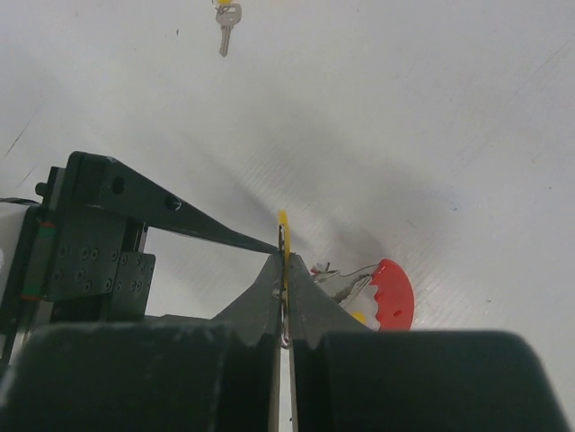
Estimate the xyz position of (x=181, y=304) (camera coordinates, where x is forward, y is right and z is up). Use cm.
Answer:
(33.7, -10.3, -8.1)

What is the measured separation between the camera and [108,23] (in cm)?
37.7

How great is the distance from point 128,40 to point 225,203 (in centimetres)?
21.0

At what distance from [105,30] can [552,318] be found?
0.504 m

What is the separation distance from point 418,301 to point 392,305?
0.94 inches

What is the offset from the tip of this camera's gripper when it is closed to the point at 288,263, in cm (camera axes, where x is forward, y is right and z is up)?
(-1.9, 0.1, 0.2)

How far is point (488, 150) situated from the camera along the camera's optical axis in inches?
11.30

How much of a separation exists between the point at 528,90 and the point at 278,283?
294mm

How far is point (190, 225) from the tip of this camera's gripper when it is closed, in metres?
0.063

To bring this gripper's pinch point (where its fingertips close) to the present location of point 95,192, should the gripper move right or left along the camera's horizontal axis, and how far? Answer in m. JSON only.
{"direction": "left", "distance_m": 0.077}

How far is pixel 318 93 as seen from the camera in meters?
0.321

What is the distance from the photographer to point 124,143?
363 mm

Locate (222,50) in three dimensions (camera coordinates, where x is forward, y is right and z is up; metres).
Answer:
(0.344, -0.065, 0.167)

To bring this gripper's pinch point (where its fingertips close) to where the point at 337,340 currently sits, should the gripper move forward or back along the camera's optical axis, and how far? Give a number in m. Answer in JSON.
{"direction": "back", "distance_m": 0.117}

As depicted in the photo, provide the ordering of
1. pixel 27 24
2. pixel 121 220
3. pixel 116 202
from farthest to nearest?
pixel 27 24 → pixel 121 220 → pixel 116 202

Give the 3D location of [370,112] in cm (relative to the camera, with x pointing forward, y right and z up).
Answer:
(30.9, 7.3, 9.5)

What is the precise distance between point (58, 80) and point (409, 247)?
1.348 feet

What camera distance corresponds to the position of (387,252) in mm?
299

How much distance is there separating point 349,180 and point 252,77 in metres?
0.136

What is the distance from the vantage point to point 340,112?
31.5cm

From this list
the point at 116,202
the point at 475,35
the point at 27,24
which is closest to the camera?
the point at 116,202

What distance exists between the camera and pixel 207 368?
0.031 m

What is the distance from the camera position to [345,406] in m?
0.029

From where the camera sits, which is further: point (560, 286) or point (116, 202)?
point (560, 286)

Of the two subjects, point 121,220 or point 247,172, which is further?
point 247,172

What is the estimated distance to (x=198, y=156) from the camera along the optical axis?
343 millimetres
